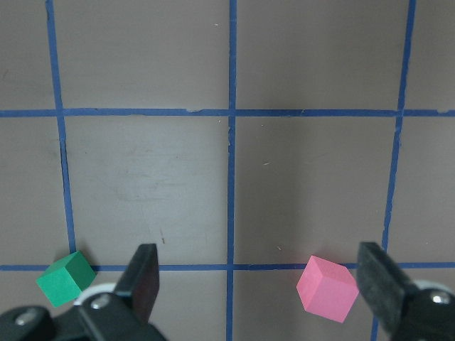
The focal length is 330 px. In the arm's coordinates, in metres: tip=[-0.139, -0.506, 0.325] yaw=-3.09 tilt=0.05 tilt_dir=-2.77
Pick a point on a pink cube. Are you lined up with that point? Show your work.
Pink cube: pixel (328, 290)
Where the gripper would land: (236, 153)
Error right in the picture ≈ 0.121 m
Error up in the picture ≈ -0.184 m
Picture right, in the arm's axes = (cos(yaw), sin(yaw)) = (cos(-3.09), sin(-3.09)) = (-0.999, -0.052)
Picture up, in the arm's axes = (-sin(yaw), cos(yaw)) = (0.052, -0.999)
Move = error right × picture right + error up × picture up = 0.121 × (-0.999, -0.052) + (-0.184) × (0.052, -0.999) = (-0.130, 0.178) m
New position = tip + move = (-0.139, -0.506) + (-0.130, 0.178) = (-0.269, -0.328) m
Distance to move = √((-0.130)² + 0.178²) = 0.220 m
Lined up (within 0.02 m)? 0.220 ≥ 0.02, so no
